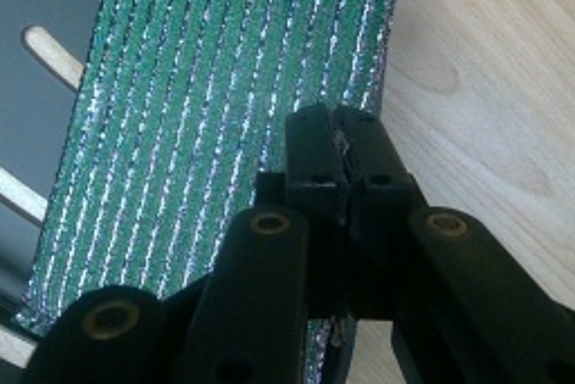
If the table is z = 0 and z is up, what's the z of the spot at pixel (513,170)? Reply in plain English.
It's 0.0 inches up.
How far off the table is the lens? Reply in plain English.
The camera is at 6.4 inches.
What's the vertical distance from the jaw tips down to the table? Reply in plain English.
The drop is 2.0 inches.
